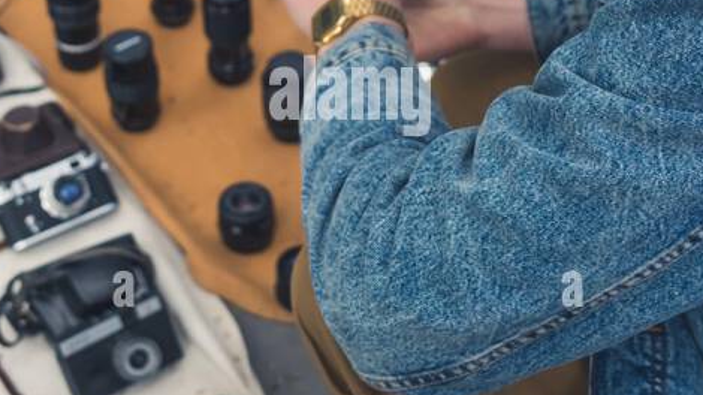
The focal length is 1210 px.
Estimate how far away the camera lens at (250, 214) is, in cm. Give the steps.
Endpoints: (246, 181), (246, 255)
True size: about 14.4 cm
Apparent size = 255 - 181 = 74 px
Depth = focal length * true size / apparent size = 1210 * 14.4 / 74 = 235.5 cm
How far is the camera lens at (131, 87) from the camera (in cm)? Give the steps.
Endpoints: (123, 29), (140, 133)
True size: about 21.8 cm
Apparent size = sqrt((140 - 123)^2 + (133 - 29)^2) = 105 px
Depth = focal length * true size / apparent size = 1210 * 21.8 / 105 = 251.2 cm
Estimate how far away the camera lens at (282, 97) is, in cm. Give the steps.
Endpoints: (285, 50), (280, 142)
True size: about 19.5 cm
Apparent size = sqrt((285 - 280)^2 + (142 - 50)^2) = 92 px
Depth = focal length * true size / apparent size = 1210 * 19.5 / 92 = 256.5 cm
